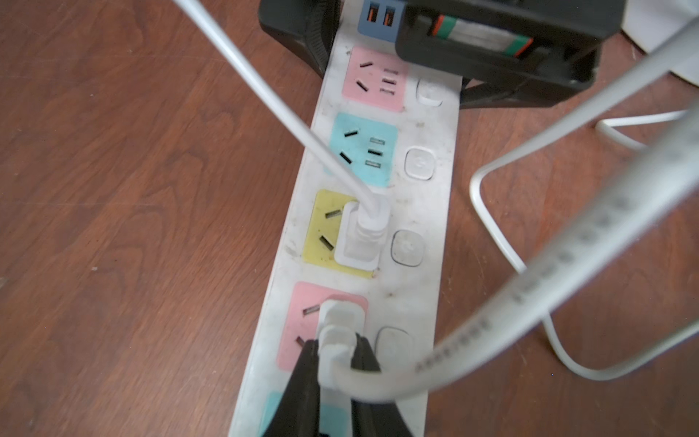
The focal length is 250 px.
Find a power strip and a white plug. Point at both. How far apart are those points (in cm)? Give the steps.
Power strip: at (399, 292), depth: about 10.9 cm
White plug: at (338, 311), depth: about 10.1 cm
Difference in the image plane: about 2.7 cm
Depth difference = 10.9 - 10.1 = 0.8 cm
Total distance = sqrt(difference in the image plane^2 + depth difference^2) = sqrt(2.7^2 + 0.8^2) = 2.8 cm
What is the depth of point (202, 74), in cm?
16.2
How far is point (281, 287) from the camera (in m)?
0.107
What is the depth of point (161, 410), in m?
0.118
